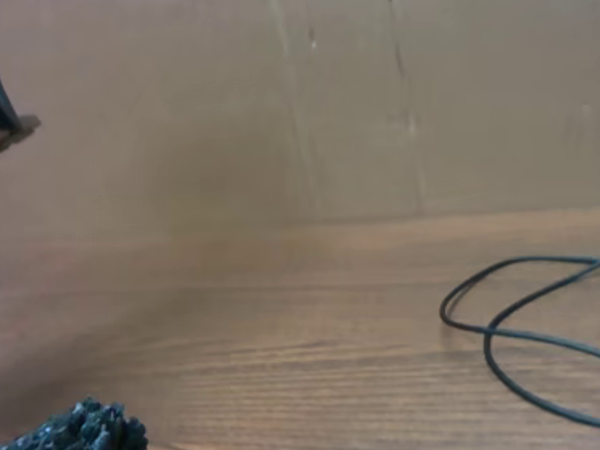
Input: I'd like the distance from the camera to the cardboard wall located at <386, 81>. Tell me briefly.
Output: Looking through the camera, the cardboard wall located at <386, 81> is about 59.5 cm away.
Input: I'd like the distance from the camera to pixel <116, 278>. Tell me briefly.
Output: Looking through the camera, pixel <116, 278> is about 69.9 cm away.
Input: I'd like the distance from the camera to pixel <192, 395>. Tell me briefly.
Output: Looking through the camera, pixel <192, 395> is about 43.0 cm away.
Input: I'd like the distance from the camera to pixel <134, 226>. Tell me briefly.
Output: Looking through the camera, pixel <134, 226> is about 84.6 cm away.
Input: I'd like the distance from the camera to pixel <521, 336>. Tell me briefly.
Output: Looking through the camera, pixel <521, 336> is about 38.0 cm away.
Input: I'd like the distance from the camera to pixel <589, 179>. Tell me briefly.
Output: Looking through the camera, pixel <589, 179> is about 54.0 cm away.
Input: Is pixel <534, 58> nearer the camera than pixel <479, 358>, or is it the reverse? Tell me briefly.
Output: In the comparison between pixel <534, 58> and pixel <479, 358>, the closer to the camera is pixel <479, 358>.
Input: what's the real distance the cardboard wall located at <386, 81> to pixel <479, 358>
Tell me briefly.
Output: The distance from the cardboard wall located at <386, 81> to pixel <479, 358> is 34.7 cm.
